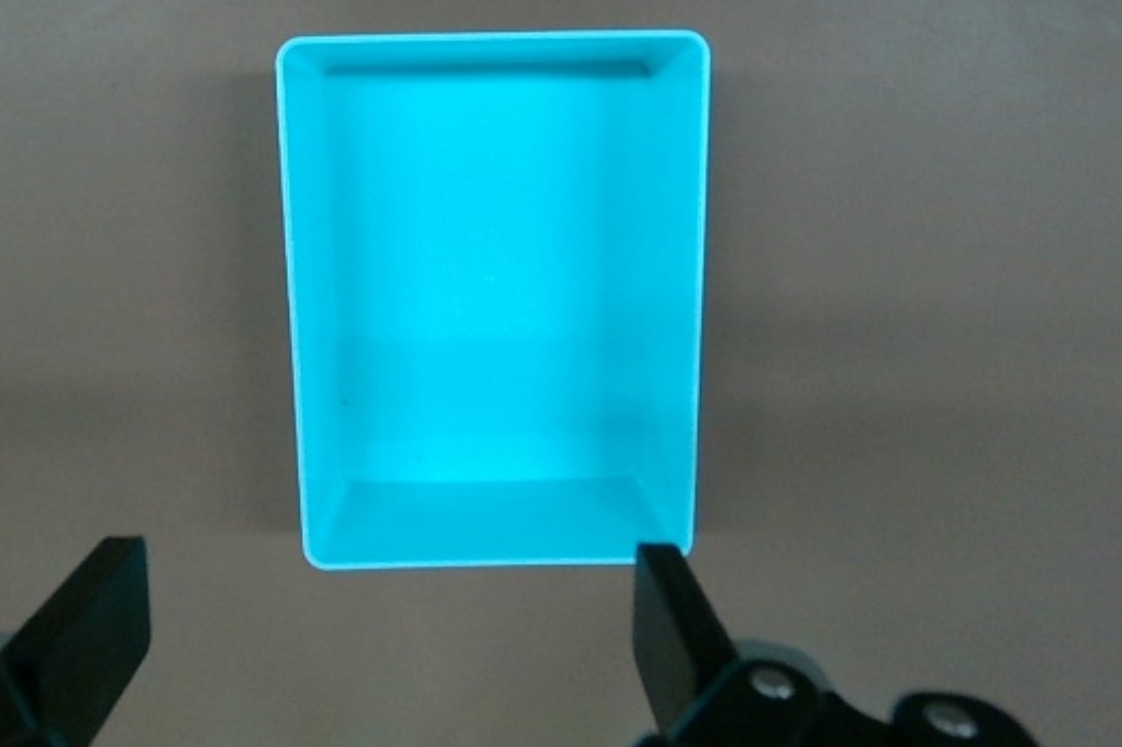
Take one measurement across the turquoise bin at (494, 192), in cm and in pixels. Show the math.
Real span ~ 24.7 cm
Edge pixels: (290, 303), (700, 295)
Apparent span = sqrt((700 - 290)**2 + (303 - 295)**2) = 410 px
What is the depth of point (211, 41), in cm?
55.3
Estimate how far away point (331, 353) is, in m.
0.57
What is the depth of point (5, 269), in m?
0.58
